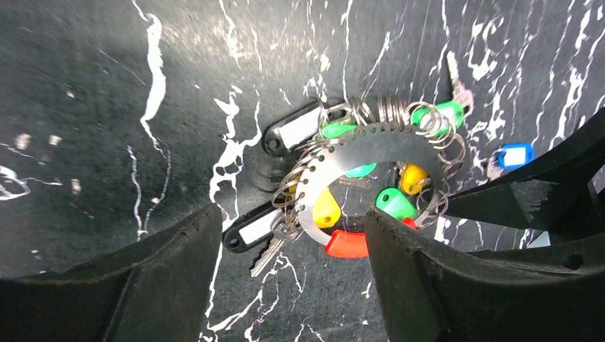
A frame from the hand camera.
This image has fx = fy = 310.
From where the picture was taken, the spot at (542, 140) is about 28.8 centimeters away.
The spot at (300, 160) has a depth from the camera of 17.5 centimeters.
Measured from the camera, the spot at (506, 208) is 22.4 centimeters away.
The distance between the lens and the spot at (229, 281) is 20.2 centimeters.
Along the camera's viewing axis, the spot at (130, 194) is 16.1 centimeters out.
The camera depth at the spot at (434, 237) is 26.9 centimeters.
